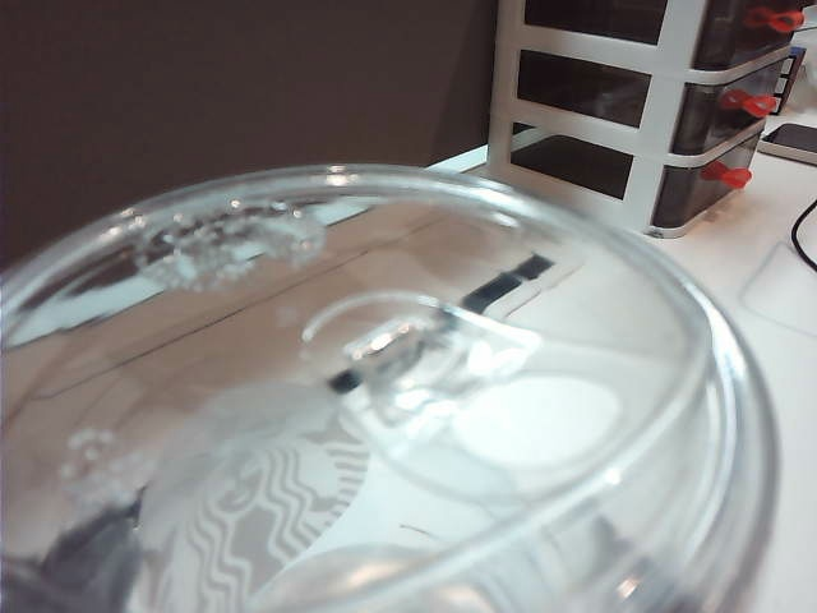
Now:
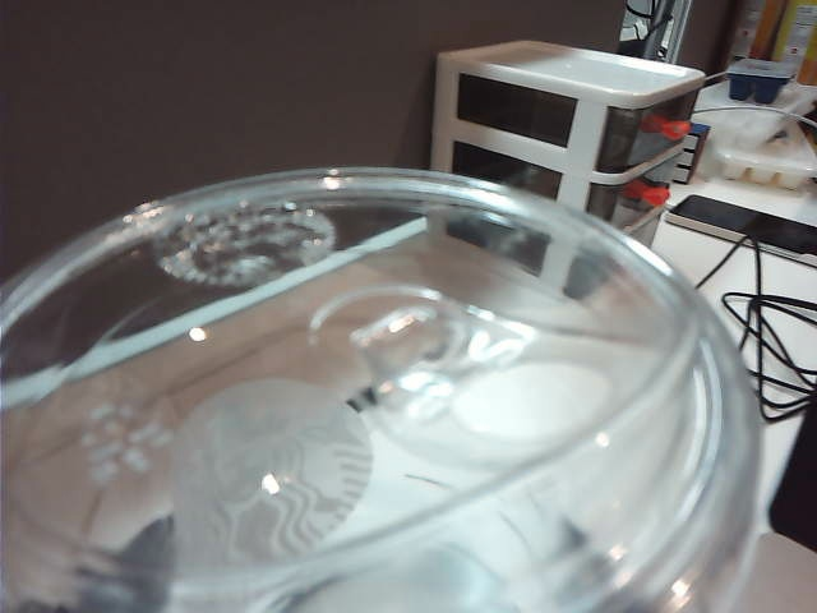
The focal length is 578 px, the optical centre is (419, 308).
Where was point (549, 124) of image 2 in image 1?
[635, 21]
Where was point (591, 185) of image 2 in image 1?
[685, 89]
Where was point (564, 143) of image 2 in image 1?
[653, 42]
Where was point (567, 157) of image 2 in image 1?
[656, 58]
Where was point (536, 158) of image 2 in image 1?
[619, 64]
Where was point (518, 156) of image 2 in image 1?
[597, 64]
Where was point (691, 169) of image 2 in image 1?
[783, 97]
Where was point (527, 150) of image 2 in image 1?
[608, 55]
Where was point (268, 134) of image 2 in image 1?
[319, 39]
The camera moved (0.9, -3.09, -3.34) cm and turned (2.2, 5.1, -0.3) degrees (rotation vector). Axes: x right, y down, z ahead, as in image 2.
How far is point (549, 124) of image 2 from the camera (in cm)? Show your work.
Same point in image 1: (635, 21)
Lens distortion: small
With the camera's turn undone = (635, 21) rotated by (-2.2, -5.1, 0.3) degrees = (576, 57)
Shift in y = 57 - 124 = -67 px
Pixels from centre = 57 - 308 = -251 px
Depth = (focal length * move down - pixels from centre * move ahead) / shift = (578 * (-3.09) - (-251) * (-3.34)) / (-67) = (-1786.02 - 838.34) / (-67) = -2624.36 / (-67) = 39.2 cm
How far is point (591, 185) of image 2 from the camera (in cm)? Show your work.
Same point in image 1: (685, 89)
Lens distortion: small
With the camera's turn undone = (685, 89) rotated by (-2.2, -5.1, 0.3) degrees = (623, 122)
Shift in y = 122 - 185 = -63 px
Pixels from centre = 122 - 308 = -186 px
Depth = (focal length * move down - pixels from centre * move ahead) / shift = (578 * (-3.09) - (-186) * (-3.34)) / (-63) = (-1786.02 - 621.24) / (-63) = -2407.26 / (-63) = 38.2 cm
